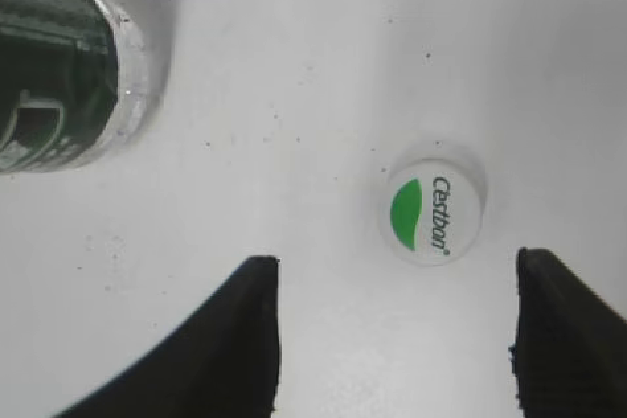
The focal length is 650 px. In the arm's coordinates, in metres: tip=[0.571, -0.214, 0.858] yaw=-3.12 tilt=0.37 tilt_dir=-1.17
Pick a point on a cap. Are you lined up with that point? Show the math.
Cap: at (434, 213)
Where the gripper would land: (426, 238)
Gap right in the picture: about 0.002 m
Gap up in the picture: about 0.007 m
Picture right, in the arm's axes = (cos(yaw), sin(yaw)) = (cos(-3.12), sin(-3.12)) = (-1.000, -0.022)
Picture up, in the arm's axes = (-sin(yaw), cos(yaw)) = (0.022, -1.000)
Move = gap right * picture right + gap up * picture up = 0.002 * (-1.000, -0.022) + 0.007 * (0.022, -1.000) = (-0.002, -0.007) m
Goal = tip + move = (0.571, -0.214) + (-0.002, -0.007) = (0.569, -0.221) m
Distance to move = sqrt((-0.002)^2 + (-0.007)^2) = 0.007 m
Lined up (within 0.02 m)? 0.007 < 0.02, so yes
